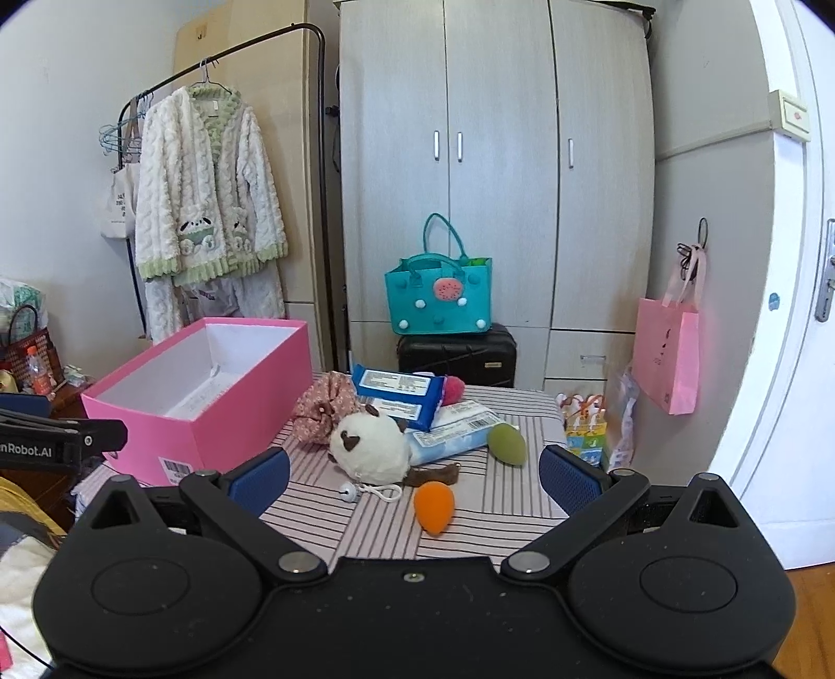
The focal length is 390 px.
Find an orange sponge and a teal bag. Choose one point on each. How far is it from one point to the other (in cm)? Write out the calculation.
Orange sponge: at (433, 498), depth ≈ 34.4 cm
Teal bag: at (436, 293), depth ≈ 107.7 cm
Offset in the image plane ≈ 32.3 cm
Depth offset = 107.7 - 34.4 = 73.3 cm
Distance = √(offset in the image plane² + depth offset²) = √(32.3² + 73.3²) = 80.1 cm
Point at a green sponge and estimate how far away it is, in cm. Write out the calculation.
Position in the image: (509, 446)
Opposite edges: (496, 458), (520, 433)
Span in the image = √((520 - 496)² + (458 - 433)²) = 35 px
Actual span ≈ 3.9 cm
Distance from the camera = focal length × actual span / span in the image = 390 × 3.9 / 35 = 43.5 cm
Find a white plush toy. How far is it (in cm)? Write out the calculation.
Position in the image: (369, 446)
Opposite edges: (352, 414), (388, 484)
Span in the image = √((388 - 352)² + (484 - 414)²) = 79 px
Actual span ≈ 8.2 cm
Distance from the camera = focal length × actual span / span in the image = 390 × 8.2 / 79 = 40.5 cm
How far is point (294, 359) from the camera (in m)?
0.521
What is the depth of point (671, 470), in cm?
88.8
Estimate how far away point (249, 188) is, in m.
1.156
